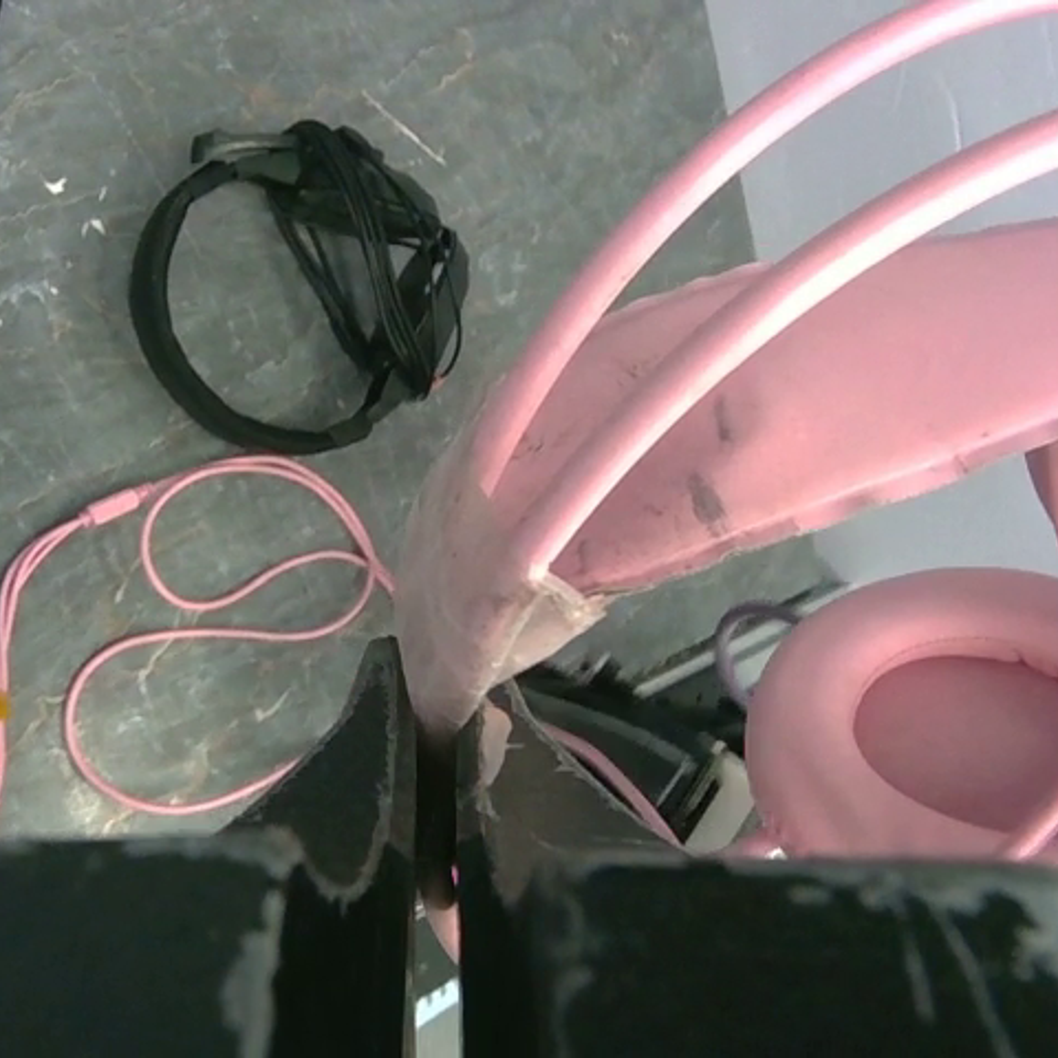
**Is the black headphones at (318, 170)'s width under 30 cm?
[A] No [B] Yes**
B

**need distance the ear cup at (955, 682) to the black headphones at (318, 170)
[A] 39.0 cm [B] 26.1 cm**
A

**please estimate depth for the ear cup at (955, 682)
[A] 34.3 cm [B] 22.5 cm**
B

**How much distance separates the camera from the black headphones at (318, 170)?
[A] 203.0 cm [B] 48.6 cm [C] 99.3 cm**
B

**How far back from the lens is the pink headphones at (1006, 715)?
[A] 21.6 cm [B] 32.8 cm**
A

